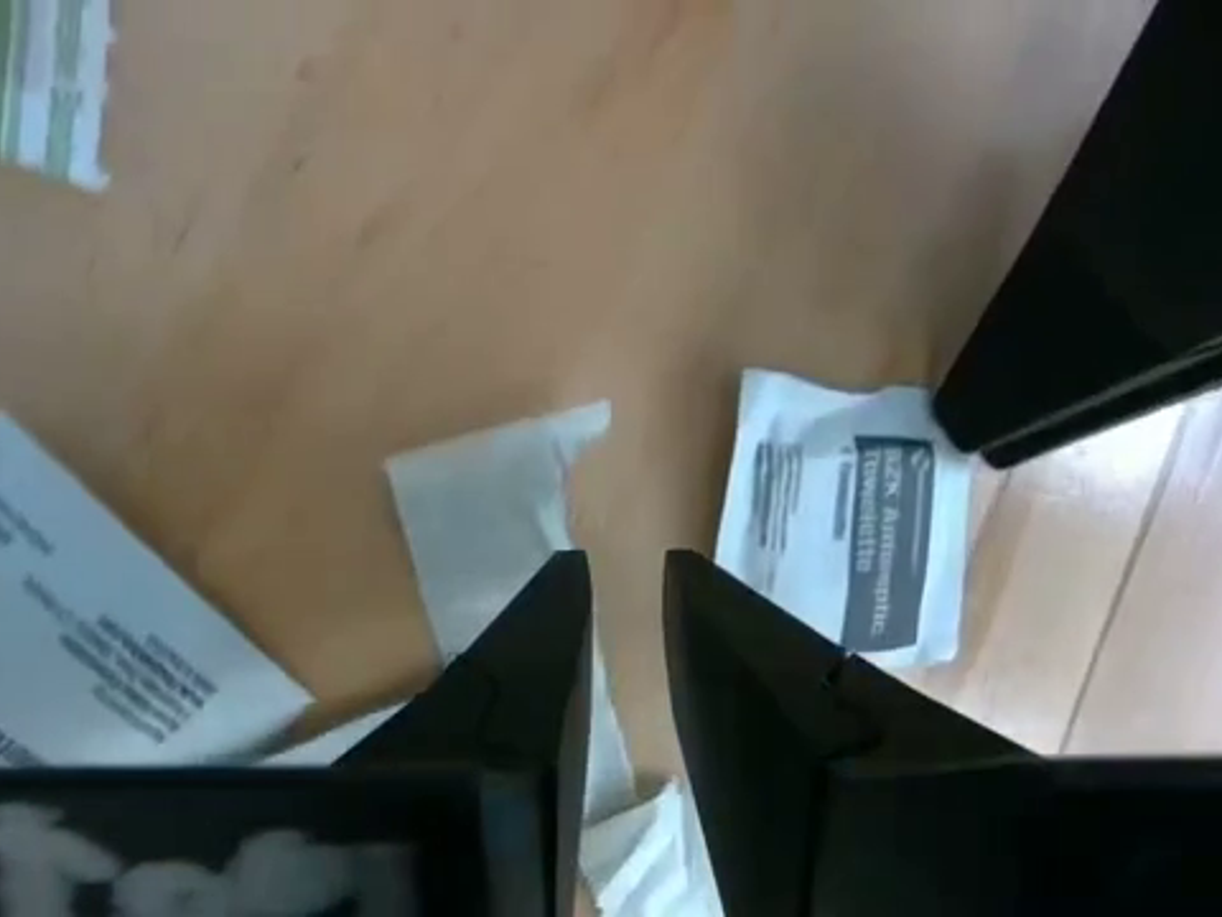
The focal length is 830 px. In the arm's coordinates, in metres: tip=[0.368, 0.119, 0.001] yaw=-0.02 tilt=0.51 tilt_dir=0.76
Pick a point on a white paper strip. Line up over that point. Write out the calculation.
White paper strip: pixel (495, 497)
Where the gripper would land: (609, 581)
Gap right in the image ≈ -0.018 m
Gap up in the image ≈ 0.013 m
Image right, in the arm's axes = (cos(yaw), sin(yaw)) = (cos(-0.02), sin(-0.02)) = (1.000, -0.020)
Image up, in the arm's axes = (-sin(yaw), cos(yaw)) = (0.020, 1.000)
Move = gap right × image right + gap up × image up = -0.018 × (1.000, -0.020) + 0.013 × (0.020, 1.000) = (-0.018, 0.013) m
Goal = tip + move = (0.368, 0.119) + (-0.018, 0.013) = (0.350, 0.132) m
Distance to move = √((-0.018)² + 0.013²) = 0.022 m
Lined up to begin with (within 0.02 m)? 0.022 ≥ 0.02, so no
